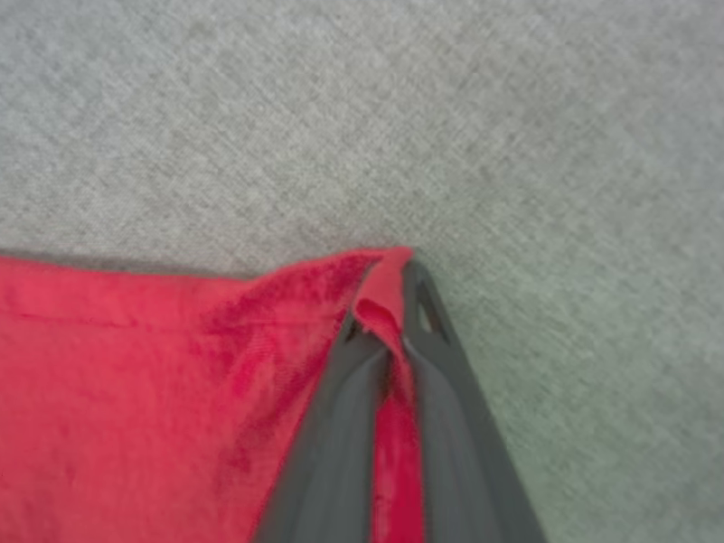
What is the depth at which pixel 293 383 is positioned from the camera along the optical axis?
98 mm

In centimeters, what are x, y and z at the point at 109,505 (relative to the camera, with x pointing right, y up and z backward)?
(-5.7, -5.3, -10.5)

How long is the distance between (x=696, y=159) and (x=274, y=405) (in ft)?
0.36

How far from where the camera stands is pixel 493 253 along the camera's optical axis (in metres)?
0.10

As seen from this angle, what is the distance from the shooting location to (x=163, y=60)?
92 mm

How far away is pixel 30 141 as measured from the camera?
0.10 m

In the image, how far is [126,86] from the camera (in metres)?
0.09

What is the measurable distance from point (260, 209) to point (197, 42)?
0.120ft

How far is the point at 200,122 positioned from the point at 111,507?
3.50 inches

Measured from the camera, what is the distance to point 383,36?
0.09 meters

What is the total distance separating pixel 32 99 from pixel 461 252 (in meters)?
0.10

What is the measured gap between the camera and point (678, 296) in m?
0.10

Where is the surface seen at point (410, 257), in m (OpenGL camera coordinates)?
(0.010, 0.003, -0.094)

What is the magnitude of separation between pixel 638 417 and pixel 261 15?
0.12 metres

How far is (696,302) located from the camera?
3.89 inches

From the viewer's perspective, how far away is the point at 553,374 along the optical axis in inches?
4.00

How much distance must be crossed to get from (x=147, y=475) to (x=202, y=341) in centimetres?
3.4

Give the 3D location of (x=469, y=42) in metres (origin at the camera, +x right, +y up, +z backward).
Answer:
(0.023, 0.049, -0.090)
